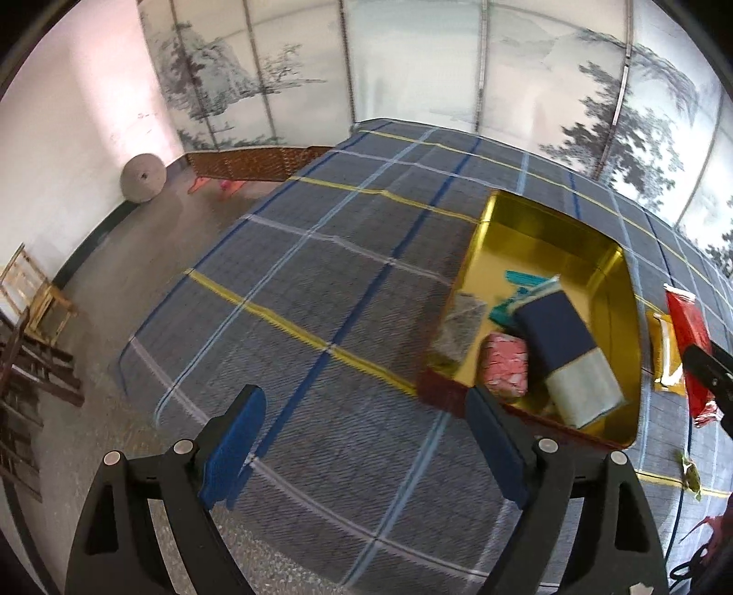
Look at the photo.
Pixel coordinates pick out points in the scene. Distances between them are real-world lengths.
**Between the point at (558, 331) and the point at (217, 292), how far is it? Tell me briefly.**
About 0.317 metres, straight-line.

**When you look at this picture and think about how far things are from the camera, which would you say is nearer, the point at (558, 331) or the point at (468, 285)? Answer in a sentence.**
It's the point at (558, 331).

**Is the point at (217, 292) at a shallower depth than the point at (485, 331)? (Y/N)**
N

